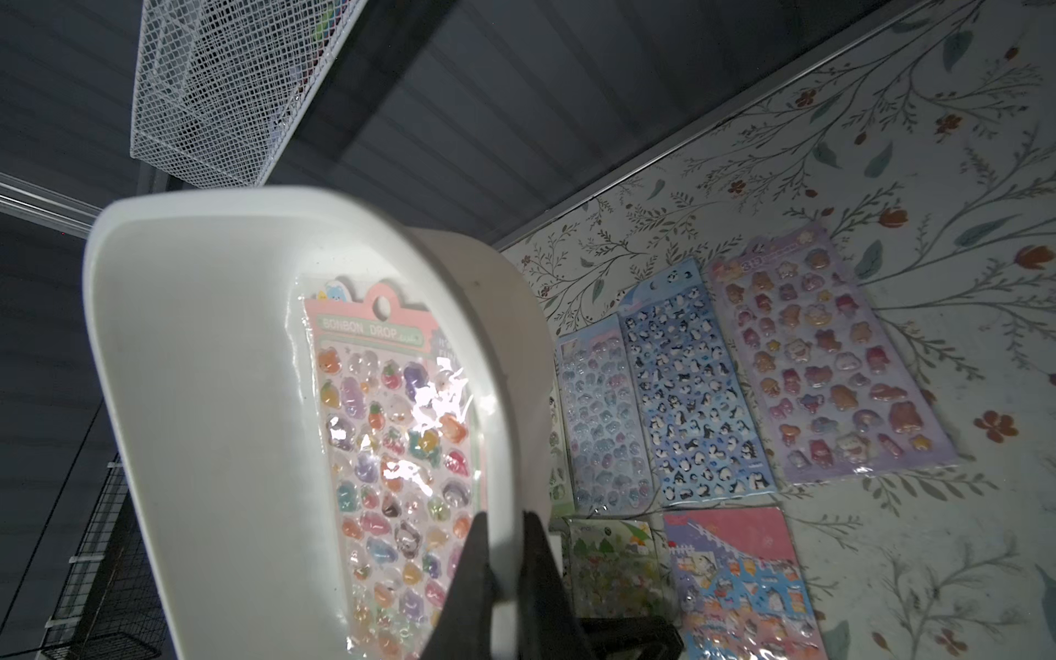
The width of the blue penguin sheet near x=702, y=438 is 0.095 meters.
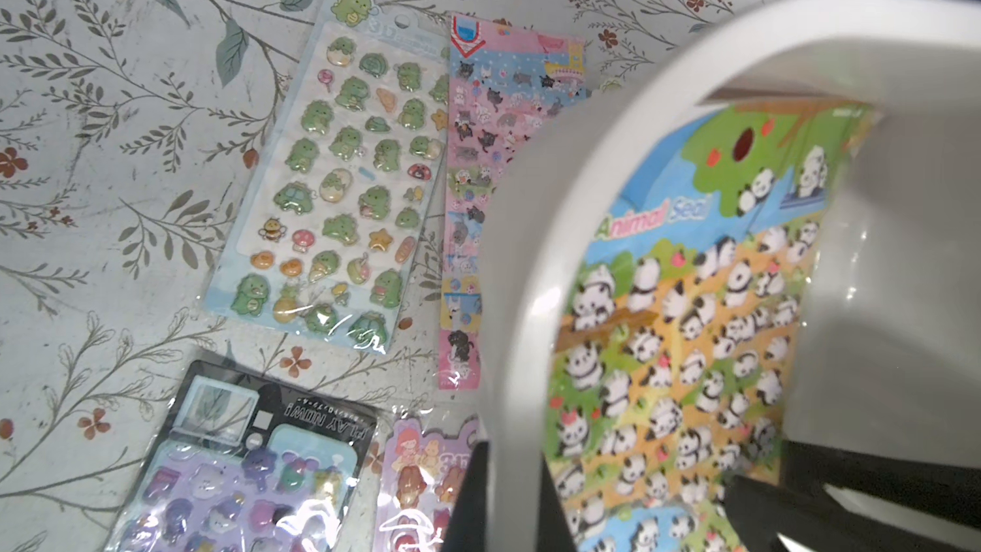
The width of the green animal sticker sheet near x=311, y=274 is 0.093 meters.
